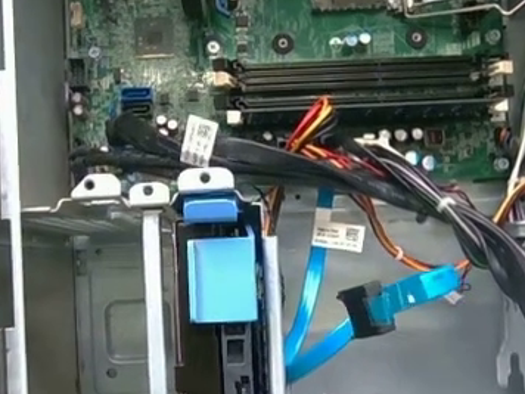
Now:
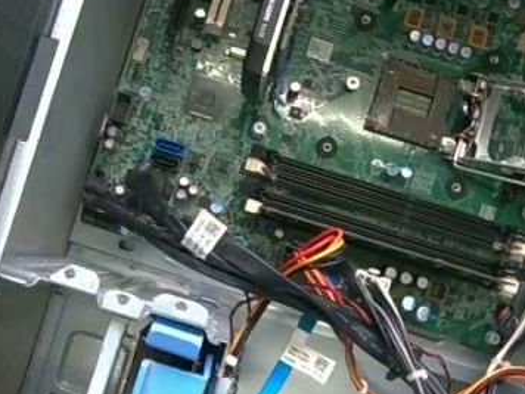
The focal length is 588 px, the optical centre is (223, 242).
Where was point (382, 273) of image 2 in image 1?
[377, 136]
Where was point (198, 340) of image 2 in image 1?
[232, 202]
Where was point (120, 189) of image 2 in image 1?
[104, 148]
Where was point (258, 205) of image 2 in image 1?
[239, 114]
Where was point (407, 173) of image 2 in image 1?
[366, 39]
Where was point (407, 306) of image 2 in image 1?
[412, 160]
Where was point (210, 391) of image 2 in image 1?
[260, 254]
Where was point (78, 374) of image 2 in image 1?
[128, 343]
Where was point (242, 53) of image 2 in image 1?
out of view
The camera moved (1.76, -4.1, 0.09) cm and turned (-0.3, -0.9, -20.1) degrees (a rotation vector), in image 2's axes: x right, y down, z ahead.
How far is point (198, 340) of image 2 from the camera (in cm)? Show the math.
Same point in image 1: (232, 202)
Lens distortion: small
Corrected for the turn = (232, 202) rotated by (0.3, 0.9, 20.1) degrees = (255, 206)
Shift in y = 206 - 340 = -134 px
Pixels from centre = 206 - 242 = -36 px
Depth = (focal length × move down - pixels from centre × move ahead) / shift = (588 × (-4.1) - (-36) × 0.09) / (-134) = (-2410.8 - (-3.24)) / (-134) = -2407.56 / (-134) = 18.0 cm
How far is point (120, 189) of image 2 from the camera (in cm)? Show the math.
Same point in image 1: (104, 148)
Lens distortion: small
Corrected for the turn = (104, 148) rotated by (0.3, 0.9, 20.1) degrees = (153, 112)
Shift in y = 112 - 189 = -77 px
Pixels from centre = 112 - 242 = -130 px
Depth = (focal length × move down - pixels from centre × move ahead) / shift = (588 × (-4.1) - (-130) × 0.09) / (-77) = (-2410.8 - (-11.7)) / (-77) = -2399.1 / (-77) = 31.2 cm
